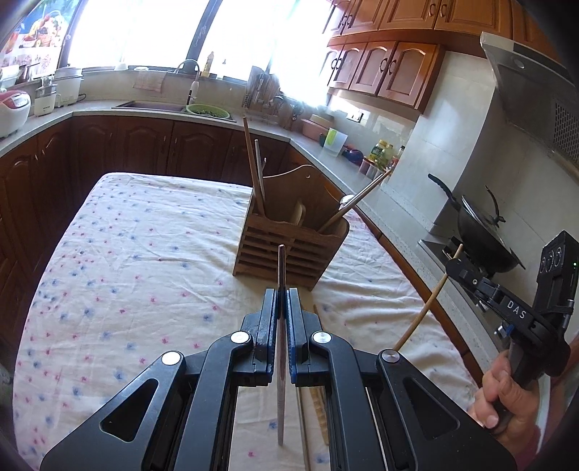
1. Is distance camera to the spot at pixel [150, 270] smaller than 600mm?
Yes.
2. does the camera sit more than 900mm from the spot at pixel [325, 85]
Yes.
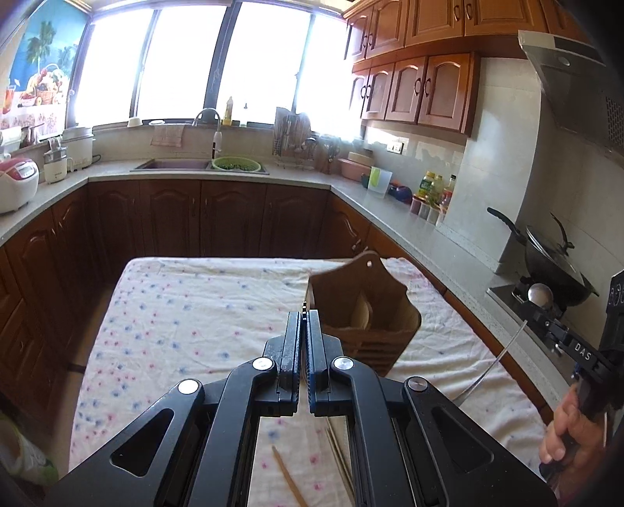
3. Is distance camera to the spot at pixel [158, 223] smaller than 600mm?
No.
4. does the camera sit more than 400mm from the spot at pixel [431, 280]
Yes.
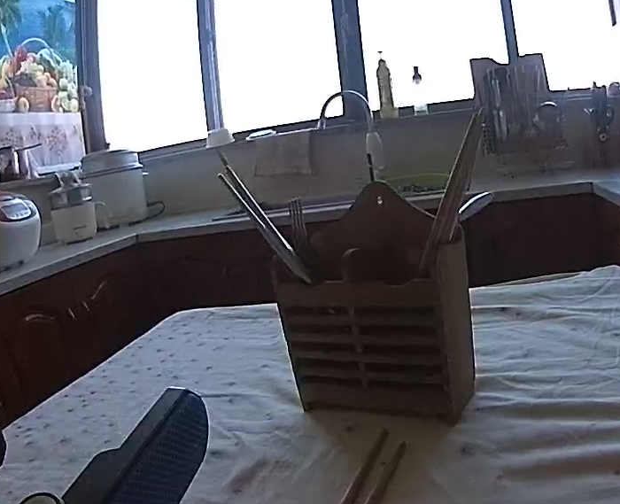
5. Is distance camera to the spot at pixel [11, 313] smaller than 2500mm?
Yes.
6. does the camera sit more than 1800mm from the spot at pixel [2, 408]
No.
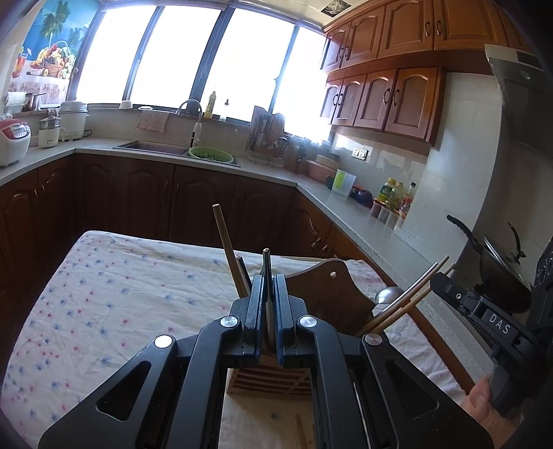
7. Is distance camera to the spot at pixel [275, 74] smaller than 2400mm?
Yes.
8. does the camera sit more than 600mm from the spot at pixel [356, 200]
Yes.
